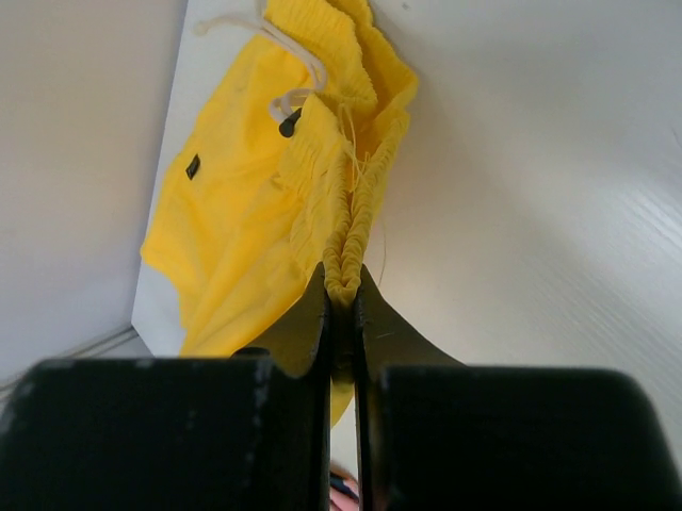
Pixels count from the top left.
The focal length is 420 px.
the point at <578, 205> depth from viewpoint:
0.268 metres
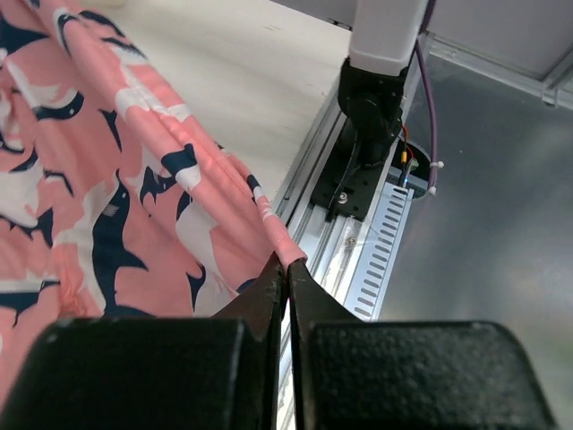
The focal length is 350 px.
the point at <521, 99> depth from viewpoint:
0.525 metres
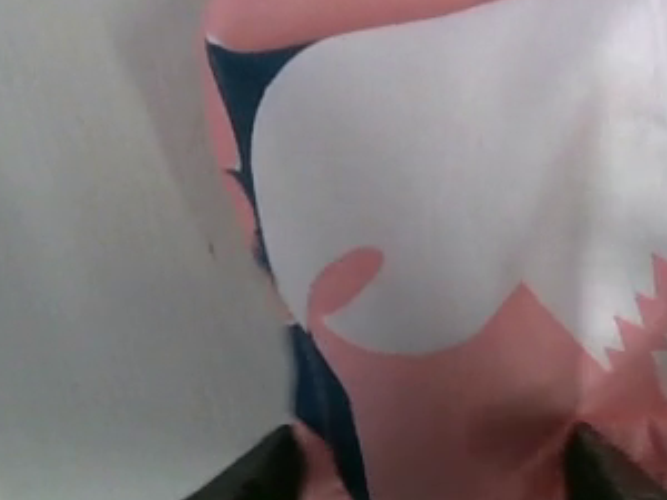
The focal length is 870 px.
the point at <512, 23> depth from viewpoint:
0.115 metres
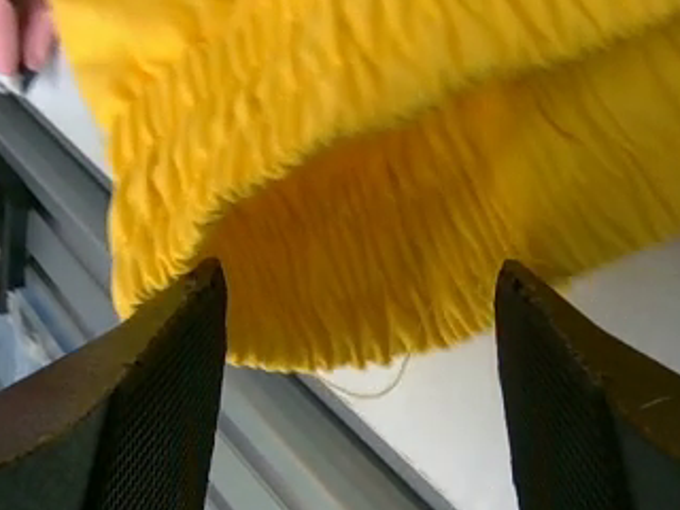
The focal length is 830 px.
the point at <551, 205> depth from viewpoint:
0.153 metres
